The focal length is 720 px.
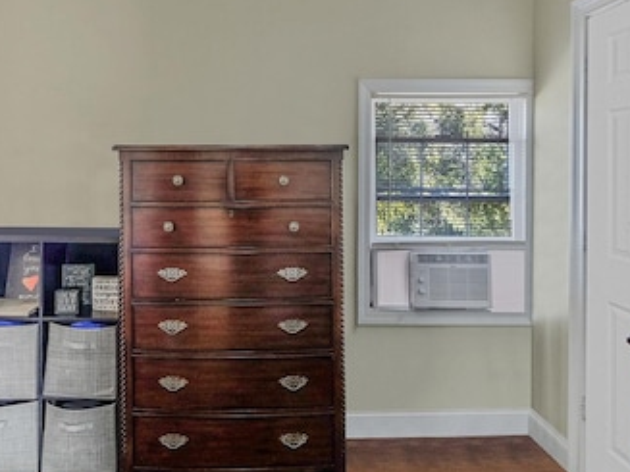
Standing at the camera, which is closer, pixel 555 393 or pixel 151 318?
pixel 151 318

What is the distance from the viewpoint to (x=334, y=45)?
3741 millimetres

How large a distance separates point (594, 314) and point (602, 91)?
0.95 metres

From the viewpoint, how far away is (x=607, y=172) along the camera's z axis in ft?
10.0

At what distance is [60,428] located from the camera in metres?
3.14

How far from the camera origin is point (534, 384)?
3.88 meters

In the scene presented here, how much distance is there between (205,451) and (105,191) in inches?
57.3

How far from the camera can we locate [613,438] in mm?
3056

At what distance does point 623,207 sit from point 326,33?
1671 mm

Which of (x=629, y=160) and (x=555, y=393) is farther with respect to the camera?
(x=555, y=393)

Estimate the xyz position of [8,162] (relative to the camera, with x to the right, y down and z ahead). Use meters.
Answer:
(-1.60, -0.38, 3.63)

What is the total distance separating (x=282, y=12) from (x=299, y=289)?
1.53 m

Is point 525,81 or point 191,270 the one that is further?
point 525,81

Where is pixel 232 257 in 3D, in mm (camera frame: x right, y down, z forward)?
(-353, 89, 3018)

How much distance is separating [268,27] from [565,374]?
224 centimetres

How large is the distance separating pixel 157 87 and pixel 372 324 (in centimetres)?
167

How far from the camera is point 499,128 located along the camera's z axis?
3.87 meters

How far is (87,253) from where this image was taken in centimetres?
351

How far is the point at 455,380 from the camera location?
3.89 m

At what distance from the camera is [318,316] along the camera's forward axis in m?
3.08

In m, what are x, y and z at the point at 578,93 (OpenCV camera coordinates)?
(1.14, -0.62, 3.27)
